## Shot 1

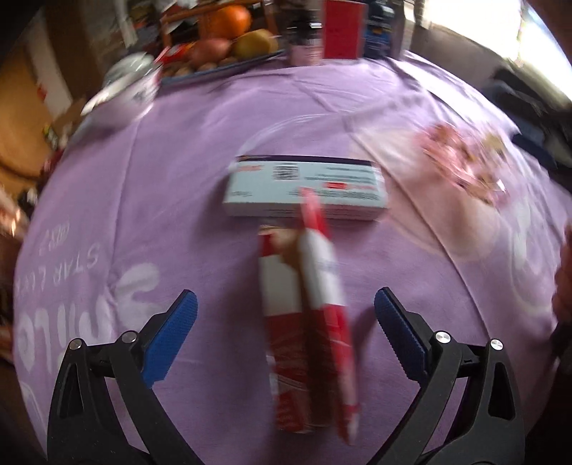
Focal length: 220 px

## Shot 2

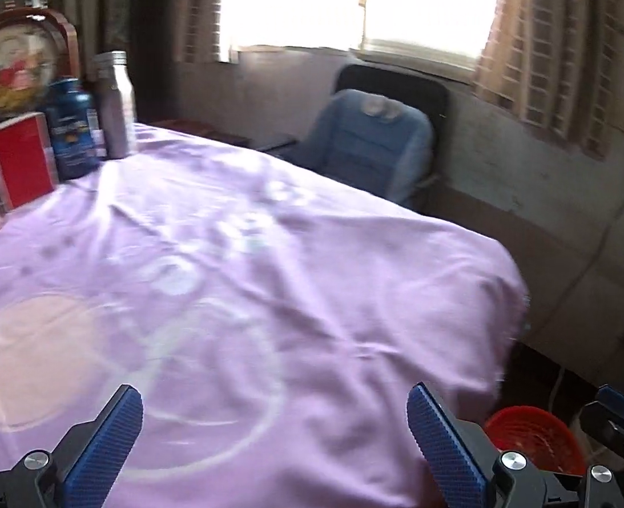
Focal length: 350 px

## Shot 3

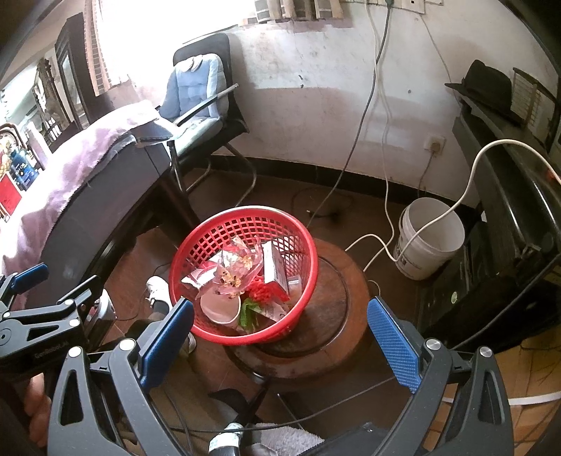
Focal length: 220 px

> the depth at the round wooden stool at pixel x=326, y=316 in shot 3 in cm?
around 39.0 cm
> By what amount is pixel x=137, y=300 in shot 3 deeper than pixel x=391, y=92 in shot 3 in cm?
around 23.4 cm
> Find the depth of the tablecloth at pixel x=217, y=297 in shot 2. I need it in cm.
around 29.3 cm
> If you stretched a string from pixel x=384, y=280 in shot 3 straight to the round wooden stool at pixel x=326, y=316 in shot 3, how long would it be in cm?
around 51.5 cm
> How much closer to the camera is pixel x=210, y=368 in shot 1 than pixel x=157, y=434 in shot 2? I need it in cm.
8.6 cm
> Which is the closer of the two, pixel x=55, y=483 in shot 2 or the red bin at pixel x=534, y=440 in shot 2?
pixel x=55, y=483 in shot 2
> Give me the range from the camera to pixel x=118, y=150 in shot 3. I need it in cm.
around 19.4 cm
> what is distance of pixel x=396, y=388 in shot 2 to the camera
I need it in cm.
around 21.6 cm
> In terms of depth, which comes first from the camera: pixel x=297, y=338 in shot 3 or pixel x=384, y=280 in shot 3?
pixel x=297, y=338 in shot 3
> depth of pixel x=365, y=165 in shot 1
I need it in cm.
around 14.7 cm
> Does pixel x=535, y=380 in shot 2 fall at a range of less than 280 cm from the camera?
yes
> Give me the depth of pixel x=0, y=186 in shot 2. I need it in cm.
around 38.8 cm
